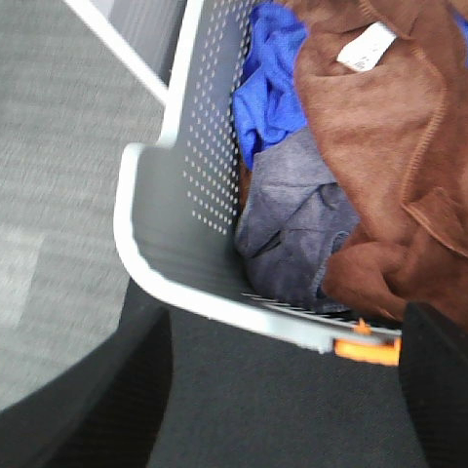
- If the small white tag at pixel [365, 51] is the target, is a rightward correction in the camera view the wrong move?
- No.
- If this image were projected onto a see-through screen, is the brown towel at pixel [406, 134] on the right or left for viewers on the projector's side?
- Right.
